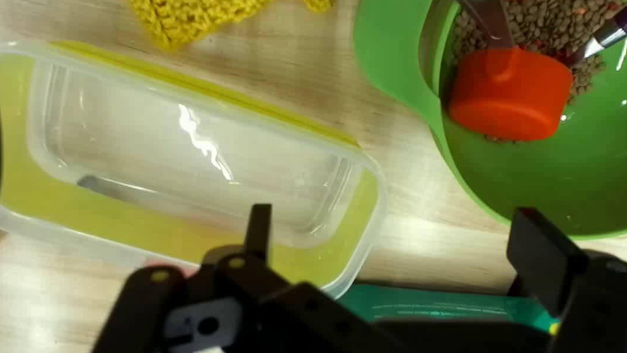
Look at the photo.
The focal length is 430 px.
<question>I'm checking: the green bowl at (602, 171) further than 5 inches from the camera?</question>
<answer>Yes.</answer>
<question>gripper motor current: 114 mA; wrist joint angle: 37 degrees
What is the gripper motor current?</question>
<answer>114 mA</answer>
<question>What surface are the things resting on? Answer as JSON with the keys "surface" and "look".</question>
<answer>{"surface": "tabletop", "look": "light wood grain"}</answer>
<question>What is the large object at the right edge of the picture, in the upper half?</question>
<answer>It is a green bowl with small brown pellets and an orange-red scoop in it.</answer>
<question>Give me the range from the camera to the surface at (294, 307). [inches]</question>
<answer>3.5 inches.</answer>
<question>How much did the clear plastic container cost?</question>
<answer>The photo can't show its price.</answer>
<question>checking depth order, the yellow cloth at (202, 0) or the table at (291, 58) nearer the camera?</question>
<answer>The yellow cloth.</answer>
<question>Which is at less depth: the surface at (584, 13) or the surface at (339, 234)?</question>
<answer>The surface at (584, 13).</answer>
